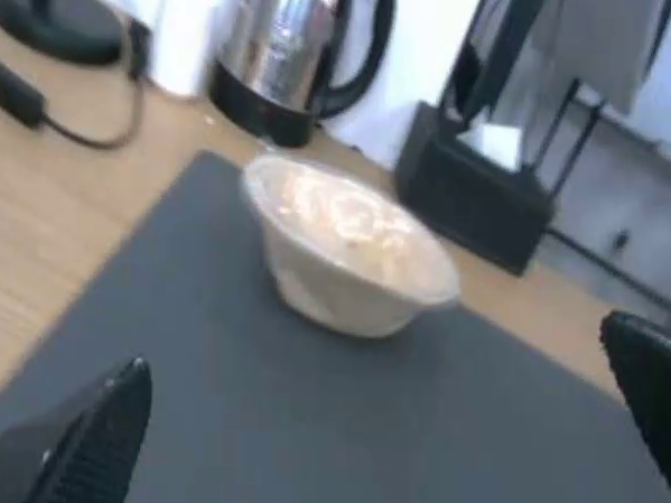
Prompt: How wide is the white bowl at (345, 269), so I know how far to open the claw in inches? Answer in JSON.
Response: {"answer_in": 6.5}

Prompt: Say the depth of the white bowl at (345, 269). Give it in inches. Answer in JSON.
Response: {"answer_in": 16.3}

